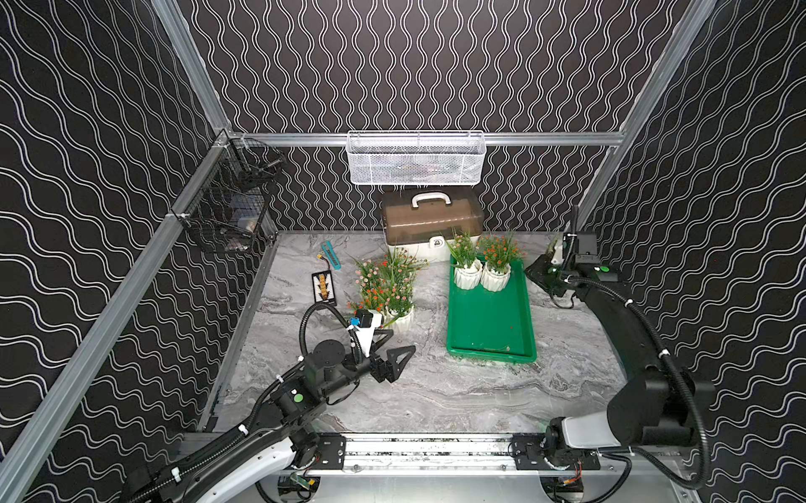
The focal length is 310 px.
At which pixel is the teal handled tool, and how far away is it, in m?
(336, 261), 1.129 m
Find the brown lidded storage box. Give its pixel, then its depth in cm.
(422, 220), 96.8 cm
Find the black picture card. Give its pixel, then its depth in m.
(325, 296), 1.023 m
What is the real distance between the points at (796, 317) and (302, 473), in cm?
98.8
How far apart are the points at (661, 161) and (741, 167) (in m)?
0.225
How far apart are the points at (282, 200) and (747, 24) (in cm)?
127.2
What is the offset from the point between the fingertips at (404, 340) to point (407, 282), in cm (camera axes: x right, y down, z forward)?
1.0, -12.3, 18.3
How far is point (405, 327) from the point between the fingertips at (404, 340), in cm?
22.6
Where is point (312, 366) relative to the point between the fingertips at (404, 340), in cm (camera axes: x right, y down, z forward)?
-15.7, 0.2, -17.7
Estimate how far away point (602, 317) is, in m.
0.546
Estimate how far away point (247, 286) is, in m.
1.092
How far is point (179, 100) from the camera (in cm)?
76.3
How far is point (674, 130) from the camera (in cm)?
78.5
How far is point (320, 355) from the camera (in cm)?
55.8
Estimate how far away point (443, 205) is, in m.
1.019
